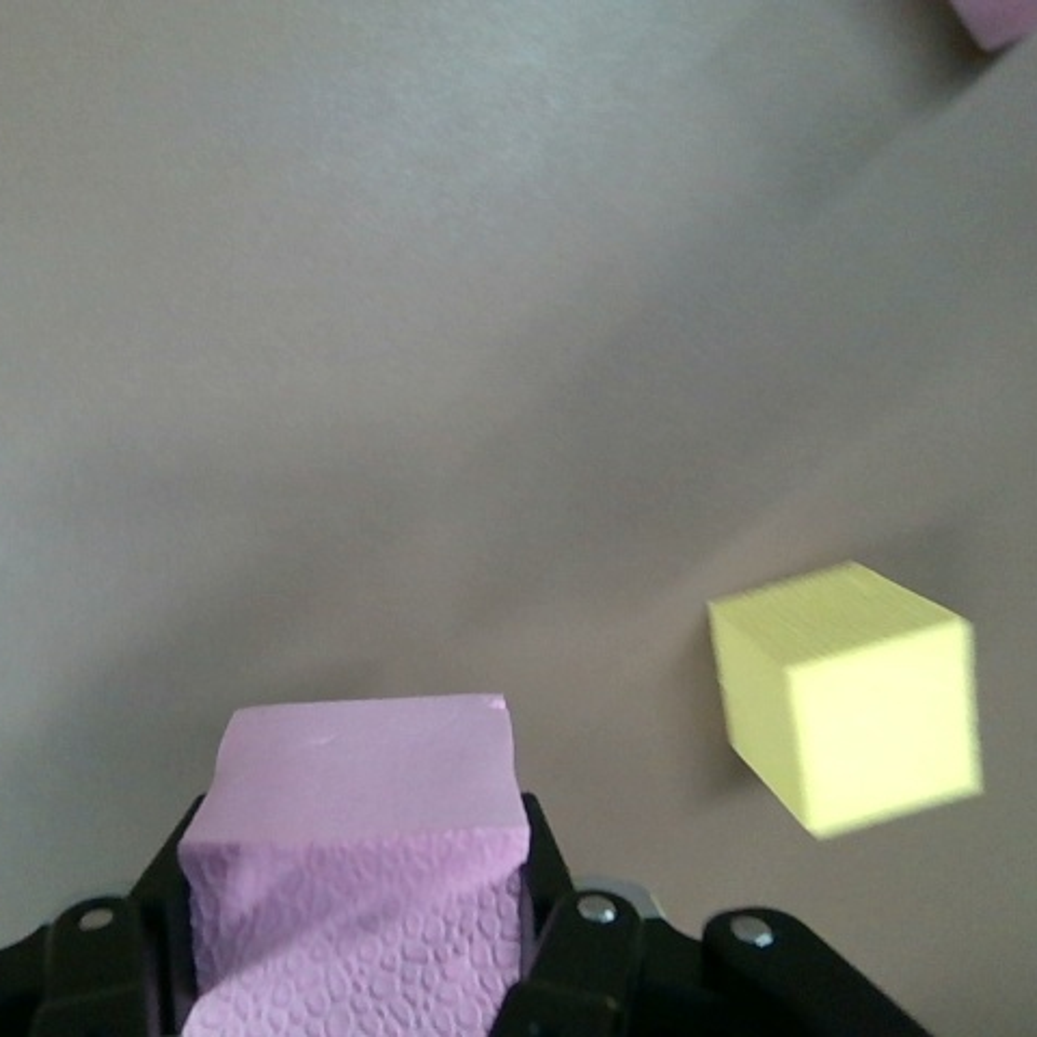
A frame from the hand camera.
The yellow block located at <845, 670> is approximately 86 millimetres in width.
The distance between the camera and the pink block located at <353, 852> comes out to 135 millimetres.
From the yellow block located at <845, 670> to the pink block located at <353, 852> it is 192 millimetres.
